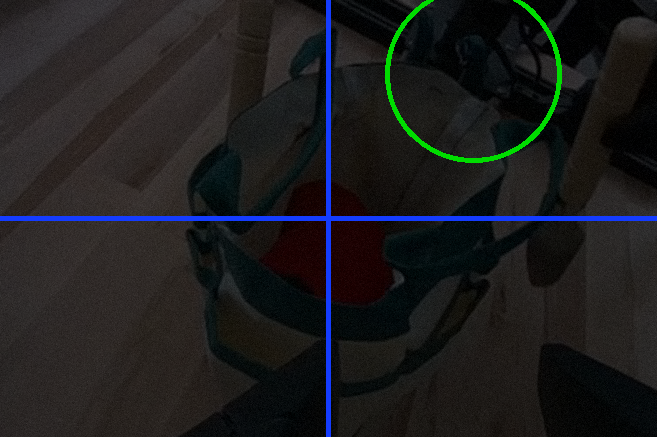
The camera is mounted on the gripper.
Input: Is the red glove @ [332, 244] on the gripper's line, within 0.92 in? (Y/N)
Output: N
